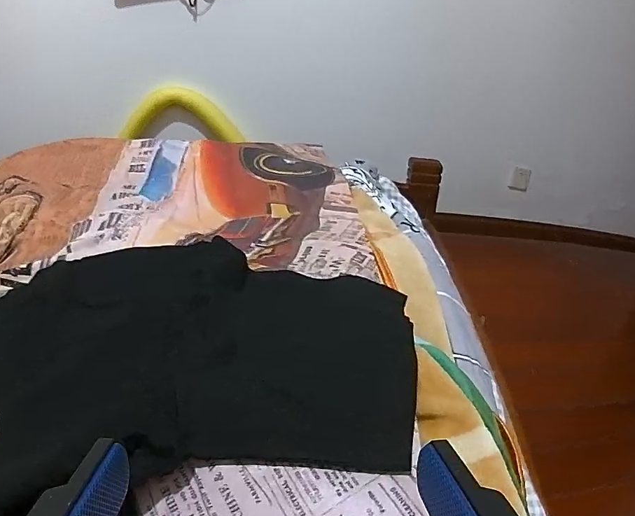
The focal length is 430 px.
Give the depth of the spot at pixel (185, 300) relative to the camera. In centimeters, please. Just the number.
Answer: 30.4
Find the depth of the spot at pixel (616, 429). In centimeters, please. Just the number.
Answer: 91.0
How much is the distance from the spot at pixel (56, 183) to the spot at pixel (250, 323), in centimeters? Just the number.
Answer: 51.6
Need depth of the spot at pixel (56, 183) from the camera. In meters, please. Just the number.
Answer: 0.603
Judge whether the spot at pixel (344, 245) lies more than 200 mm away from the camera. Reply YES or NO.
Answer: YES
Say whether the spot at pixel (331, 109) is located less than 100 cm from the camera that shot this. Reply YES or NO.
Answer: NO
